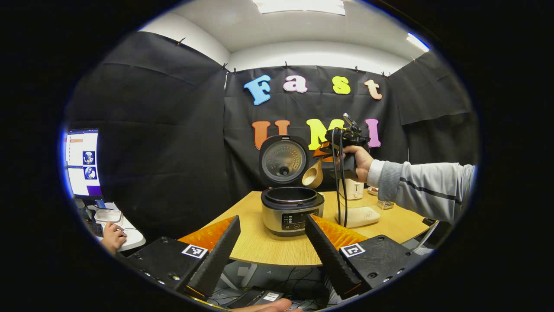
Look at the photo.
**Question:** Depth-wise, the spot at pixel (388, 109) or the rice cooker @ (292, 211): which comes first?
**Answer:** the rice cooker @ (292, 211)

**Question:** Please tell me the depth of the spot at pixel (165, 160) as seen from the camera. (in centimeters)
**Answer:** 68.6 cm

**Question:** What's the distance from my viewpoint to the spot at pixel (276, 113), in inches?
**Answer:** 45.0 in

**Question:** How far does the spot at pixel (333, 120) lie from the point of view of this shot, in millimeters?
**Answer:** 1109 mm

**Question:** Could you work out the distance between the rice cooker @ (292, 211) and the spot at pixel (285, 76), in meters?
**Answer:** 1.302 m

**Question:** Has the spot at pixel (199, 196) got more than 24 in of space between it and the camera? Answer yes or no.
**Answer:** yes

